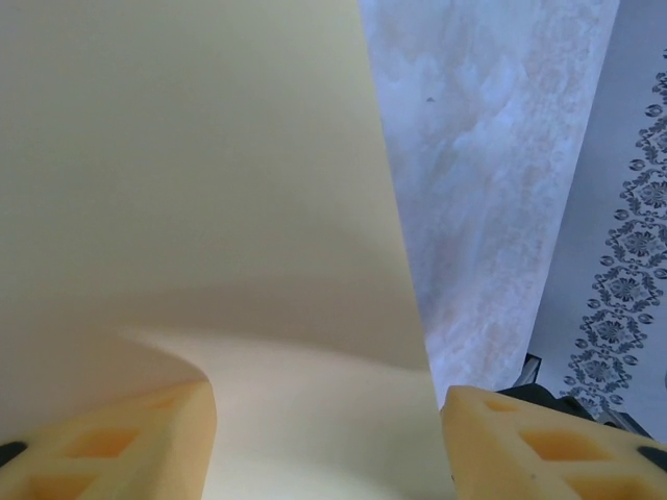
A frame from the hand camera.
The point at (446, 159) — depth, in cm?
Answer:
Looks like 19.3 cm.
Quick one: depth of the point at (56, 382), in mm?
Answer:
Depth: 82 mm.
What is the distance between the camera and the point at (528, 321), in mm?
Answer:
Looks like 452 mm.
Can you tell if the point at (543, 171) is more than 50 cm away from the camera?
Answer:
no
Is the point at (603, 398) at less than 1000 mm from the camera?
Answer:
yes
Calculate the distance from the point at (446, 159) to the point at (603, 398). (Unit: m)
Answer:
I get 0.542 m.
